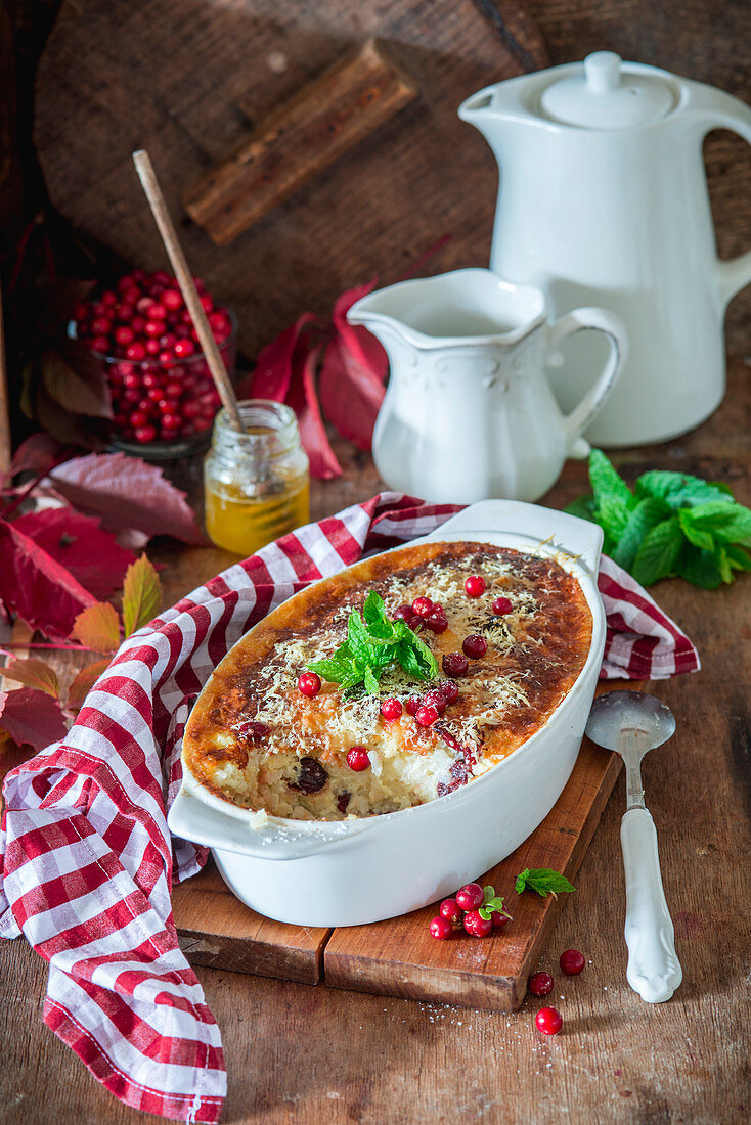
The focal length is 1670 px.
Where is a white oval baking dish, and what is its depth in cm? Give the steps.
Pixel: (425, 830)
Edges: (279, 918), (601, 533)
Size in the image = sqrt((601 - 279)^2 + (918 - 533)^2) = 502 px
Actual size: about 20.7 cm
Distance = focal length * actual size / size in the image = 1670 * 20.7 / 502 = 68.9 cm
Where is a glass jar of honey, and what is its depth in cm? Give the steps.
Pixel: (255, 477)
Edges: (244, 555), (266, 400)
Size in the image = sqrt((266 - 244)^2 + (555 - 400)^2) = 157 px
Actual size: about 8.6 cm
Distance = focal length * actual size / size in the image = 1670 * 8.6 / 157 = 91.5 cm
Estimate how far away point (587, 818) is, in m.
0.740
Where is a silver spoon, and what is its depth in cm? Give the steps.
Pixel: (641, 841)
Edges: (625, 692), (657, 1002)
Size in the image = sqrt((657 - 625)^2 + (1002 - 692)^2) = 312 px
Actual size: about 13.3 cm
Distance = focal length * actual size / size in the image = 1670 * 13.3 / 312 = 71.2 cm
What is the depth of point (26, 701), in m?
0.777
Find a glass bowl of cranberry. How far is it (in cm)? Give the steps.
Pixel: (156, 362)
Edges: (133, 270), (178, 454)
Size in the image = sqrt((178 - 133)^2 + (454 - 270)^2) = 189 px
Actual size: about 11.1 cm
Distance = focal length * actual size / size in the image = 1670 * 11.1 / 189 = 98.1 cm
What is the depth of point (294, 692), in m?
0.721
